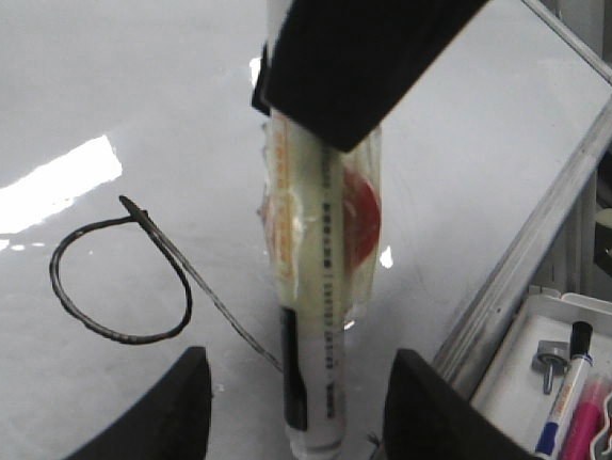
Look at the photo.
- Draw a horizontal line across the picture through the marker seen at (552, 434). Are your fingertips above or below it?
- Above
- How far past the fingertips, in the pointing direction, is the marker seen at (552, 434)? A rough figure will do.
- Around 21 centimetres
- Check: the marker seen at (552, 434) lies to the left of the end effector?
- No
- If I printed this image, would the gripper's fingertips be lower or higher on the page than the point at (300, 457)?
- Higher
